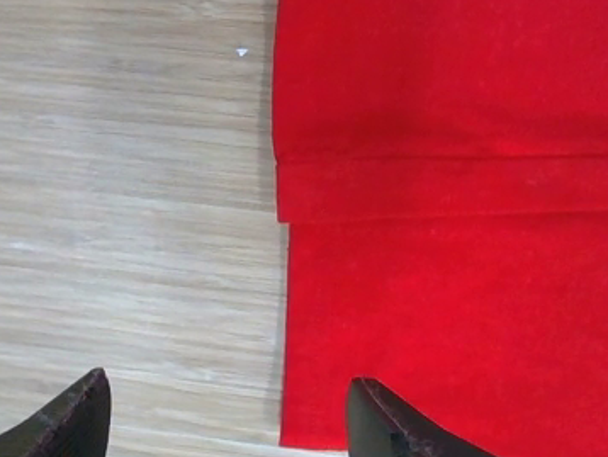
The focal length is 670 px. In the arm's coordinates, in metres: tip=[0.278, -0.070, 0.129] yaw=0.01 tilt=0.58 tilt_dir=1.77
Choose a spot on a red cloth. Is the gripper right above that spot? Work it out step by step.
Red cloth: at (530, 90)
Spot straight below the gripper: (273, 261)
Error right in the image: about 0.088 m
Error up in the image: about 0.065 m
Image right, in the arm's axes = (cos(yaw), sin(yaw)) = (cos(0.01), sin(0.01)) = (1.000, 0.010)
Image up, in the arm's axes = (-sin(yaw), cos(yaw)) = (-0.010, 1.000)
Move = error right * image right + error up * image up = 0.088 * (1.000, 0.010) + 0.065 * (-0.010, 1.000) = (0.087, 0.066) m
Target = tip + move = (0.278, -0.070) + (0.087, 0.066) = (0.365, -0.004) m
Length of the move = sqrt(0.087^2 + 0.066^2) = 0.109 m
Lined up (within 0.02 m)? 0.109 >= 0.02, so no
